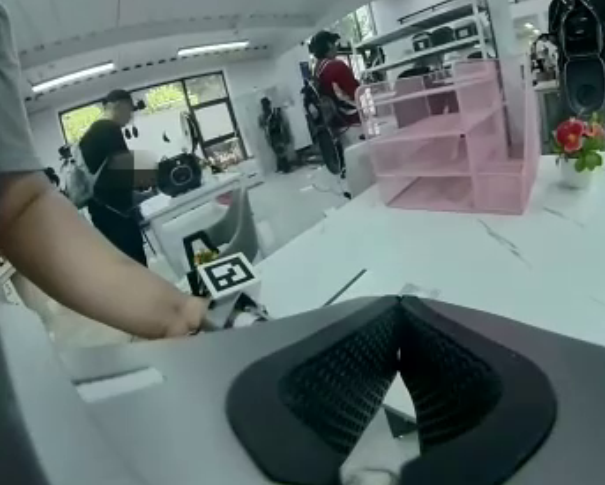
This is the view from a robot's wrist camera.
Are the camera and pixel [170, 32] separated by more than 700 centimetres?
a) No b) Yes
a
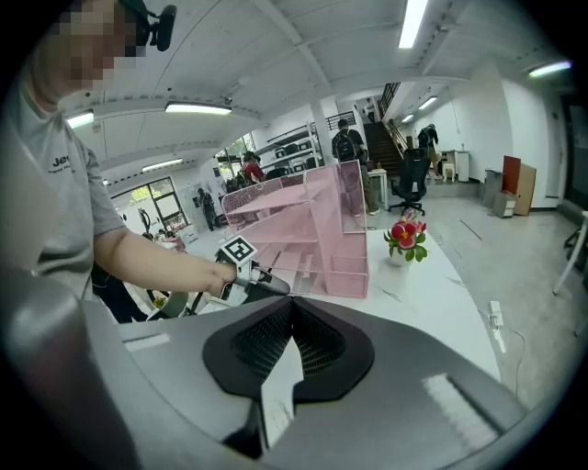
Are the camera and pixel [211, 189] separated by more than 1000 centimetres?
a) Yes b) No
b
